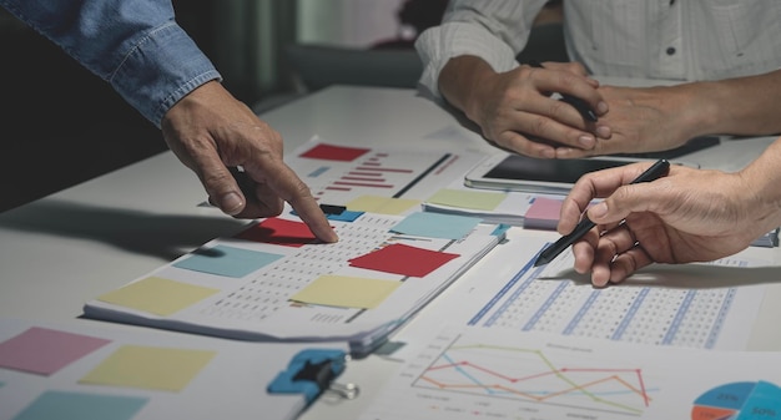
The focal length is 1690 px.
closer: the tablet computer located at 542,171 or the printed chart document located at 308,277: the printed chart document
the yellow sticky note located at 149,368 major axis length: 8 cm
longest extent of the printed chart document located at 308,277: 28 cm
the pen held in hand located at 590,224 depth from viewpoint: 115 cm
